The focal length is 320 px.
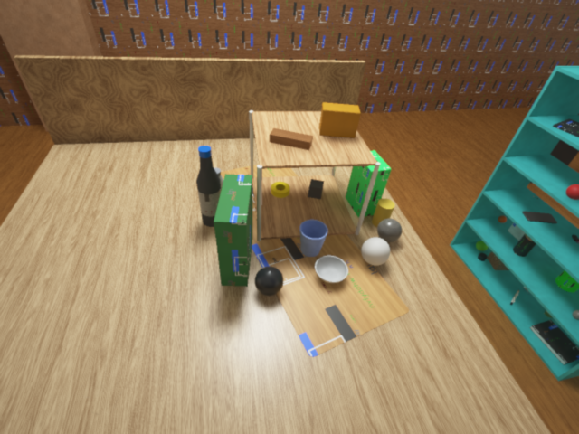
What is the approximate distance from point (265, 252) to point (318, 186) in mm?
283

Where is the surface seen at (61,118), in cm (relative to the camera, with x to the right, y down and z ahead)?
(-79.4, -34.1, 112.0)

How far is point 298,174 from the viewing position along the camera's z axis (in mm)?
1122

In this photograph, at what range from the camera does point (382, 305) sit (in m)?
0.749

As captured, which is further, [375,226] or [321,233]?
[375,226]

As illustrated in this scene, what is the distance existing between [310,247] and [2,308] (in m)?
0.680

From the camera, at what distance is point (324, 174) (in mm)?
1134

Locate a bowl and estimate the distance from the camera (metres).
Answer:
(331,268), 0.813 metres

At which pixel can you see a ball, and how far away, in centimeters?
(389,230), 86.1 centimeters

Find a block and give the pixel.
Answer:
[290, 138]

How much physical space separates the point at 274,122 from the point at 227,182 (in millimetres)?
263

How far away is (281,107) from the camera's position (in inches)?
49.10

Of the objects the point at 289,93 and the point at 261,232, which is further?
the point at 289,93

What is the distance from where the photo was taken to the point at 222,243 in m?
0.660

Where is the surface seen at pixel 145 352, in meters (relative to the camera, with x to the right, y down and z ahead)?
(-0.283, 0.265, 0.632)

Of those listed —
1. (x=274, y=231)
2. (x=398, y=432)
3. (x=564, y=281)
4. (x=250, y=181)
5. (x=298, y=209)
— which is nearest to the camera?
(x=398, y=432)

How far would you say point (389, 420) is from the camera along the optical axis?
1.882ft

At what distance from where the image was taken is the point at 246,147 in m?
1.226

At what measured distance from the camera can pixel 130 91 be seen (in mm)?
1105

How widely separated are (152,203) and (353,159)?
59.5cm
